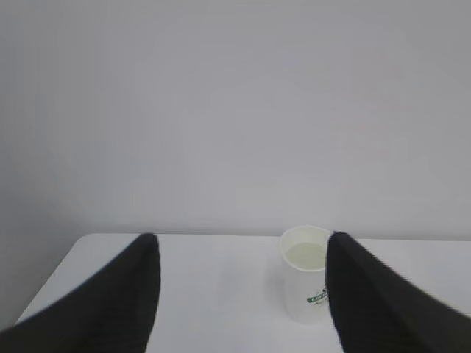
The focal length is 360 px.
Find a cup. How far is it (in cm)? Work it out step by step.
Position in the image: (303, 244)
Edge pixels: (302, 323), (305, 226)
Size in pixels = √((305 - 302)² + (323 - 226)²) = 97 px
Physical size ≈ 13.0 cm
Depth = focal length × physical size / size in pixels = 360 × 13.0 / 97 = 48.2 cm
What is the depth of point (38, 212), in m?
0.703
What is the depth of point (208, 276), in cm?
58.8
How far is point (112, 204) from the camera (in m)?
0.685
